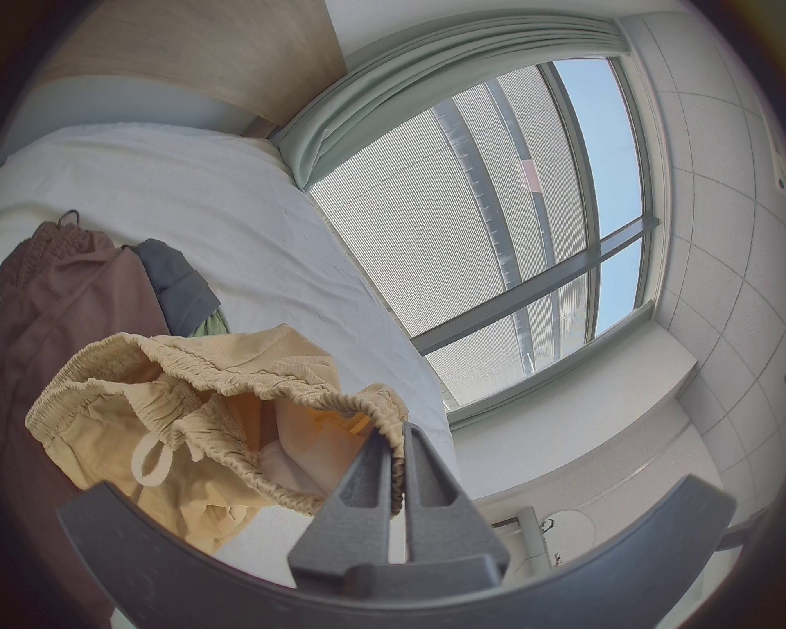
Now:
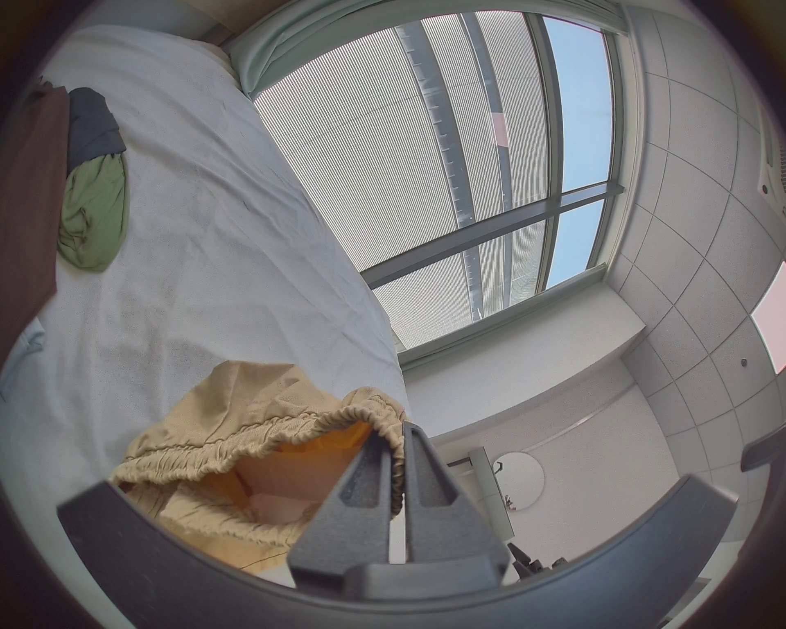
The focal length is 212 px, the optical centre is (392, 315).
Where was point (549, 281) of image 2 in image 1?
[597, 329]
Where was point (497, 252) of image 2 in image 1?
[544, 304]
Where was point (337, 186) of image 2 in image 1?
[389, 265]
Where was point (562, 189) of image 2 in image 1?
[600, 235]
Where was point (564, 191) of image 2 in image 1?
[602, 236]
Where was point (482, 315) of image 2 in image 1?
[534, 369]
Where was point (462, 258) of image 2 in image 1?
[510, 319]
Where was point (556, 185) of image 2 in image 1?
[593, 232]
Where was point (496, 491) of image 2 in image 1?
[543, 551]
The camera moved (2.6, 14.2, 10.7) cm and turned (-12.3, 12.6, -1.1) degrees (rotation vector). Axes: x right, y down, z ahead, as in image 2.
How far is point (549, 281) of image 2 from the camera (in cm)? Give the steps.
In image 1: (597, 329)
Lens distortion: too large to triangulate
Depth by eye ≈ 203.8 cm
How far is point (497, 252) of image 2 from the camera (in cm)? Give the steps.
In image 1: (544, 304)
Lens distortion: too large to triangulate
Depth by eye ≈ 156.8 cm
